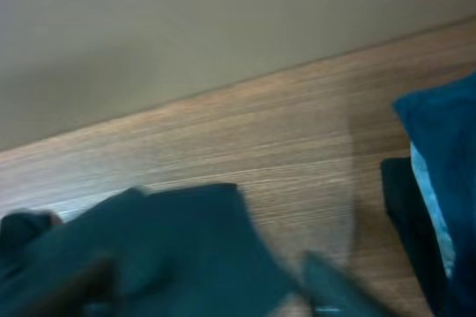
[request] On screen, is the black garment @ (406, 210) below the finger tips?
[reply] No.
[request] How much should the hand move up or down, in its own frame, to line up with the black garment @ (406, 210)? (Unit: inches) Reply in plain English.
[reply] The TCP, moving up or down in the tool frame to center on the black garment @ (406, 210), needs to go 3.1 in down.
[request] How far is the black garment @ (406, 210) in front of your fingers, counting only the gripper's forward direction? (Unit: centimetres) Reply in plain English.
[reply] Along the gripper's pointing direction, the black garment @ (406, 210) lies ahead of the fingertips by 14.2 cm.
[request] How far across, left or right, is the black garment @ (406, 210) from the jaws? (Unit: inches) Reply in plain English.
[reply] Seen from the wrist camera, the black garment @ (406, 210) is offset from the fingertips by 6.8 in right.
